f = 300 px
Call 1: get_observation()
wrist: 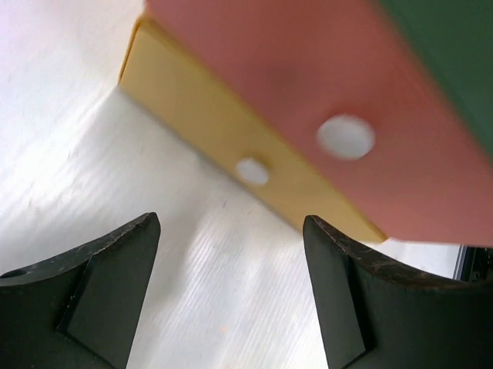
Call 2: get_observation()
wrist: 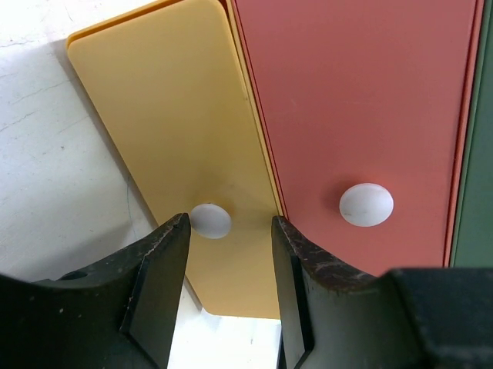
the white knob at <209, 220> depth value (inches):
5.6
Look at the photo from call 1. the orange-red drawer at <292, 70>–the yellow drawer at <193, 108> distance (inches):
2.7
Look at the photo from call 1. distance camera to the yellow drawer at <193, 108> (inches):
6.3
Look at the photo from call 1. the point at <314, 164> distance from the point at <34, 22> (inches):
6.8
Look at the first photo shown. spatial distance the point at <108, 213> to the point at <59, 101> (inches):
2.7
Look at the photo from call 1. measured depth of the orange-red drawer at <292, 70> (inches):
4.3
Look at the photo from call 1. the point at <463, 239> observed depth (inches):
5.8
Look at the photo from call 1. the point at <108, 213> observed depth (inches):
6.9
